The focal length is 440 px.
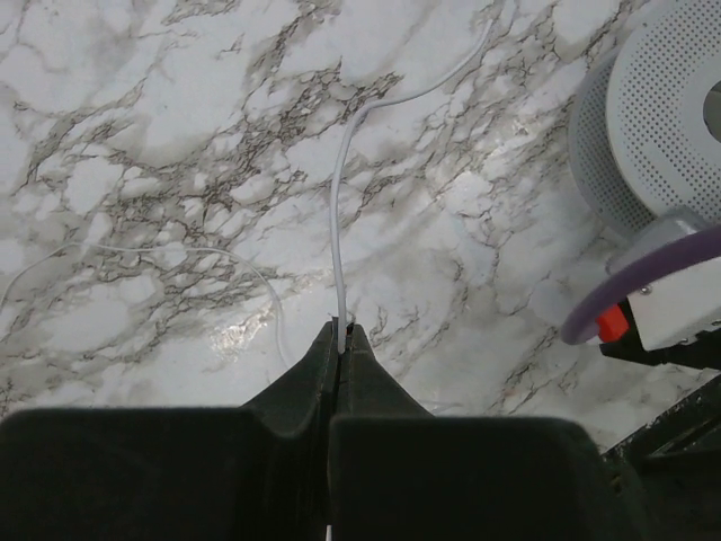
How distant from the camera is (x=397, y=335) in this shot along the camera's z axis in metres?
0.388

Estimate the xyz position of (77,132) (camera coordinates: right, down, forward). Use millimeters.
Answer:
(-258, -129, 393)

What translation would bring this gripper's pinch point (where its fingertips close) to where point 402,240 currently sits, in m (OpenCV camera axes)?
(0.041, -0.050, 0.240)

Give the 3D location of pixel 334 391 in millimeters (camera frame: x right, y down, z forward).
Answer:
(-6, 23, 89)

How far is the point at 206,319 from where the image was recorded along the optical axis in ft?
1.277

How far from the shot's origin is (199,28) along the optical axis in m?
0.394

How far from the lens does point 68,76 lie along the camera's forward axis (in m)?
0.394

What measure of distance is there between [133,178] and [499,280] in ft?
1.109

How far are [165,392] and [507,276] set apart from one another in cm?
32.0

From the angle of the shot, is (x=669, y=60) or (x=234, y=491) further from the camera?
(x=669, y=60)

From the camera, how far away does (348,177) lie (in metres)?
0.391

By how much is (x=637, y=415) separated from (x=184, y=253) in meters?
0.426

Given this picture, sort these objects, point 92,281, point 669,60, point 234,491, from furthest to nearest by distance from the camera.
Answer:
point 92,281 > point 669,60 > point 234,491

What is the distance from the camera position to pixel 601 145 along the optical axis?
1.273 feet

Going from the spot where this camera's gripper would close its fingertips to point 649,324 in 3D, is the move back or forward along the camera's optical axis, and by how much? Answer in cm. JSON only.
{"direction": "forward", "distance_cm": 5.7}

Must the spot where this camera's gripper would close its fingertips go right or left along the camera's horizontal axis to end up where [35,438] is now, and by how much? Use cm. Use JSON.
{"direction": "left", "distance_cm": 1.8}

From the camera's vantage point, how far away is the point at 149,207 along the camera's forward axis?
0.391 m

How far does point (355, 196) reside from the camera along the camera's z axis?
39.0 cm

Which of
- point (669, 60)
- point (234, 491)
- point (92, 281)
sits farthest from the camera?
point (92, 281)

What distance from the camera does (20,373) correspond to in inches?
15.32

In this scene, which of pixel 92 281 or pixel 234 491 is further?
pixel 92 281

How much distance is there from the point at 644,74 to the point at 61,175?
488 mm

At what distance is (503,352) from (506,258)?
0.082m

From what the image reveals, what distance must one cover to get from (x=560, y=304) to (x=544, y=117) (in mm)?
167

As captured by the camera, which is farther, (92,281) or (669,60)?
(92,281)

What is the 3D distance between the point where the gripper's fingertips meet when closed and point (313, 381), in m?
0.057

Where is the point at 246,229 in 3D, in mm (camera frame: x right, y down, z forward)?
(-104, -41, 390)
